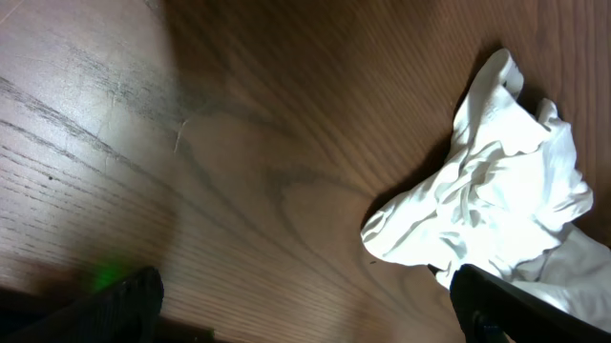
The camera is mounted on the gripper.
the spot at pixel [135, 102] observed depth = 6.6 in.
estimated depth of the spot at pixel [306, 97] = 7.9 in.
the spot at pixel [303, 260] minus the spot at pixel [152, 318] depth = 7.4 in.
lens-to-spot at pixel [242, 141] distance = 7.9 in.
